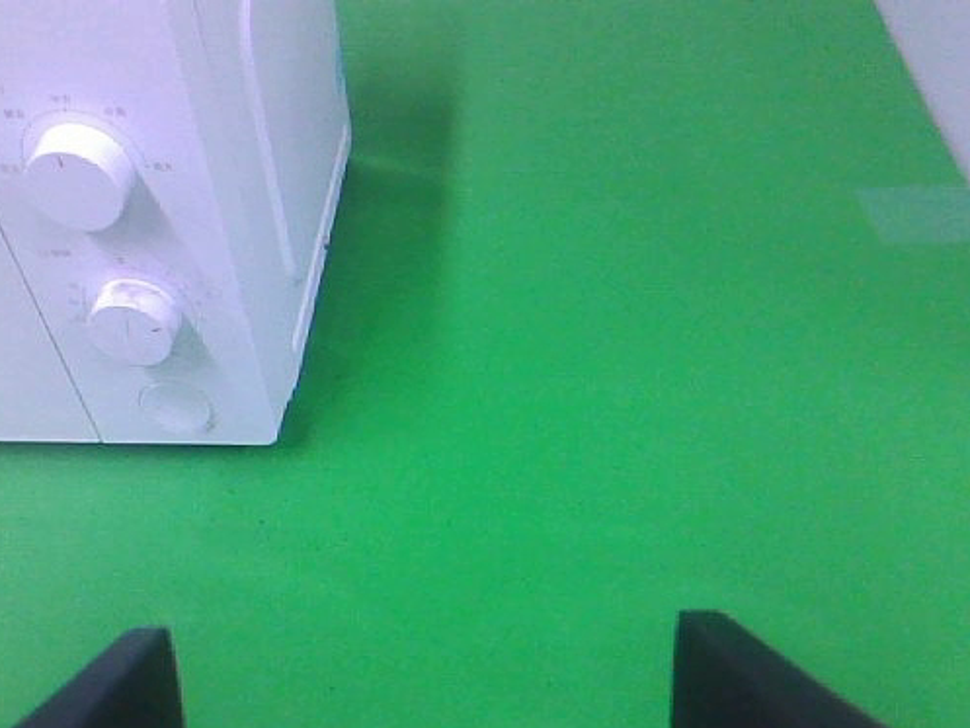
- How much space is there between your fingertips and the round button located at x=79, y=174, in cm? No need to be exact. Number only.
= 30
